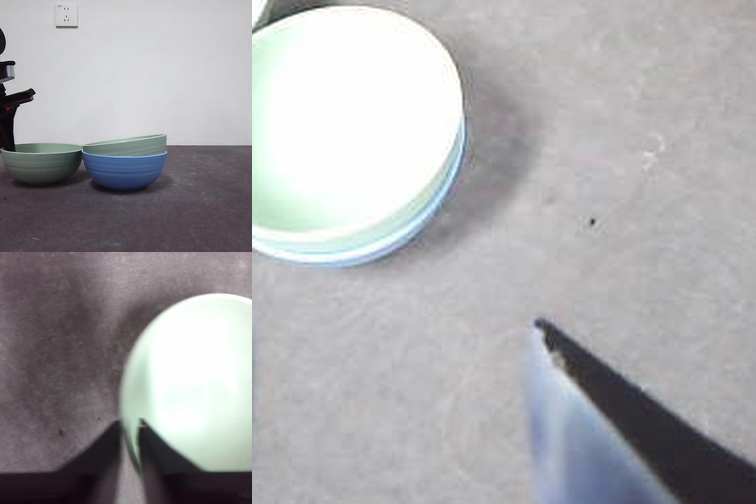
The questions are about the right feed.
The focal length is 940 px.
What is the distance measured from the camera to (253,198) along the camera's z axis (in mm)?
461

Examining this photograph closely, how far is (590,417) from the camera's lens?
4.15 inches

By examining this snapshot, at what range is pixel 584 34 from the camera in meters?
0.526

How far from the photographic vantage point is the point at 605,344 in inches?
18.20

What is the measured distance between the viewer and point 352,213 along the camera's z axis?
48.8 centimetres

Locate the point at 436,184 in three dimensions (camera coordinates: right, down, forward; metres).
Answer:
(-0.032, -0.032, 0.444)

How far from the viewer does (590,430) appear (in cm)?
10.6

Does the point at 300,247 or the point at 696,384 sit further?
the point at 696,384

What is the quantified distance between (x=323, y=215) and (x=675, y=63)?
0.680ft

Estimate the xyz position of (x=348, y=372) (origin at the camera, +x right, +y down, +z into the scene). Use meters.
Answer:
(-0.076, 0.059, 0.460)

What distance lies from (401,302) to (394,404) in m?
0.051

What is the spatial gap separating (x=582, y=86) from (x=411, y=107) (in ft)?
0.311

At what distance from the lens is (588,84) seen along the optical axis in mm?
514

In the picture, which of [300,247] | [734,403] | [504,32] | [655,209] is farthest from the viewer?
[504,32]

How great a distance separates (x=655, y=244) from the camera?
47.9cm

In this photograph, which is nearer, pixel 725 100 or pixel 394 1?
pixel 725 100

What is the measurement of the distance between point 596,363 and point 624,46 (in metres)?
0.425

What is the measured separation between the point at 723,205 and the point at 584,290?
8.3cm

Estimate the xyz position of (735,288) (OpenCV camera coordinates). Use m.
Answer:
(0.110, 0.016, 0.470)

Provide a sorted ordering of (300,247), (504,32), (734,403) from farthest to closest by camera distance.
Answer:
(504,32), (734,403), (300,247)

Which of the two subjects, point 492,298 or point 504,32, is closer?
point 492,298

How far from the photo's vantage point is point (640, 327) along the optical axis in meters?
0.465

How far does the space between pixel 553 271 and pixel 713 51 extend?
6.09 inches
